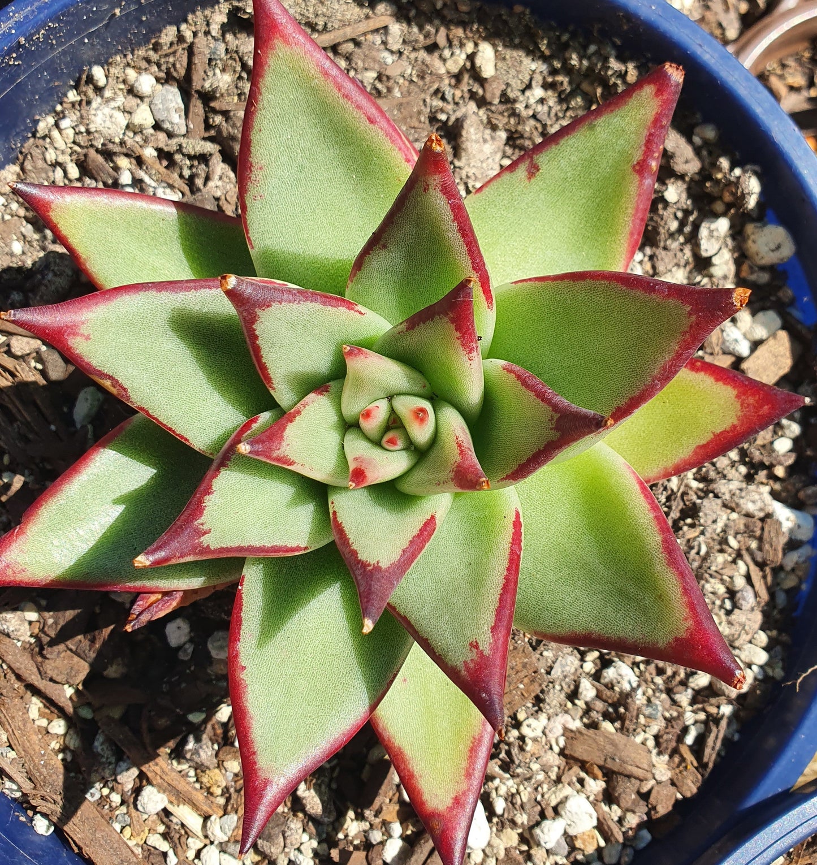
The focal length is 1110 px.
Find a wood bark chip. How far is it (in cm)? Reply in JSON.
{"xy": [158, 769], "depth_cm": 18.3}
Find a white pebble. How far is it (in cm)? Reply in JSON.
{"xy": [479, 830], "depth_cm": 18.4}
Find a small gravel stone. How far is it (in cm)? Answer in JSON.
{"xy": [768, 244], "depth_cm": 19.8}
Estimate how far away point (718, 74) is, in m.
0.188
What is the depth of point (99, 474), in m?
0.150
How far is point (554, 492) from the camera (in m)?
0.150
